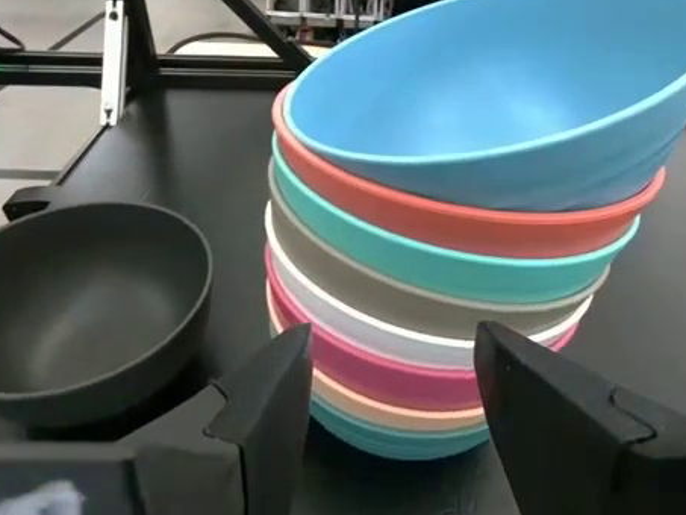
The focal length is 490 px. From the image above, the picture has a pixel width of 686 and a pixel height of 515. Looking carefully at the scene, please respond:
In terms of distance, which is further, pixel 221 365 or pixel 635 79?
pixel 221 365

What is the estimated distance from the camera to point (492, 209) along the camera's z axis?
0.141m

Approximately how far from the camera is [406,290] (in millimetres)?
162

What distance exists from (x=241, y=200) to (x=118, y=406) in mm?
246

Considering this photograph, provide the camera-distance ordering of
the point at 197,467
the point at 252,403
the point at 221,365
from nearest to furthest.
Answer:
the point at 197,467
the point at 252,403
the point at 221,365

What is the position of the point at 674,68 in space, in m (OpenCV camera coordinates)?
(0.115, -0.065, 0.166)

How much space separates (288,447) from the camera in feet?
0.262

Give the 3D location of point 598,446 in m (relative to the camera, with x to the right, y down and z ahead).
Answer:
(0.033, 0.024, 0.061)

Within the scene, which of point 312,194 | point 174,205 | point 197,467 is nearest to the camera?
point 197,467

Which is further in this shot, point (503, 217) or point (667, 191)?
point (667, 191)

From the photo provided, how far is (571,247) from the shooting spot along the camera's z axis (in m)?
0.150

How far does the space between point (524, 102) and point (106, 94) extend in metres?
0.528

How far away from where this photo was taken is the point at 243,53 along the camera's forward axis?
0.716 metres

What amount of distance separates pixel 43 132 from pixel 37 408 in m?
2.555

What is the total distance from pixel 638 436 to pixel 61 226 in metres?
0.346

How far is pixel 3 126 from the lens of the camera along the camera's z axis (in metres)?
2.350

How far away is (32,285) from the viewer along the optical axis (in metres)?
0.312

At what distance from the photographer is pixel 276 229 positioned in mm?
196

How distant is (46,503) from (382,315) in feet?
0.473

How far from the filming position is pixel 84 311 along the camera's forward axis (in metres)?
0.325

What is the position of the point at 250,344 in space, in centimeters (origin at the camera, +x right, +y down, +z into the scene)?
(-6.3, 5.9, 33.1)

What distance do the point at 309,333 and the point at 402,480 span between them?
0.653 ft

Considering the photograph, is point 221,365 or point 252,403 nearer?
point 252,403
